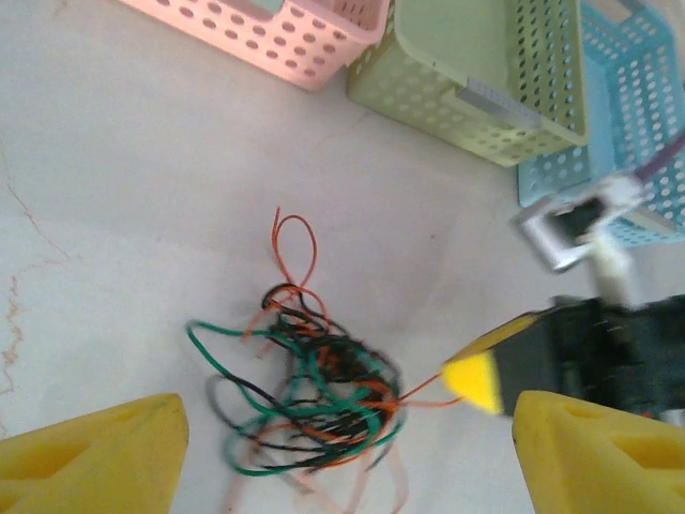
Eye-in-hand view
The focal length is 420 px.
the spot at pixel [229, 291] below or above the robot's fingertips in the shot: above
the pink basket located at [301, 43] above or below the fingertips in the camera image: above
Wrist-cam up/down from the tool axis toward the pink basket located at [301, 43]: up
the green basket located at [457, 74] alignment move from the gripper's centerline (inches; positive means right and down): (+3.0, -2.4)
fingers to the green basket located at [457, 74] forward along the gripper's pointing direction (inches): 9.9
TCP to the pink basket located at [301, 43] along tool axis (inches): 9.4
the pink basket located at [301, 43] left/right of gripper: left
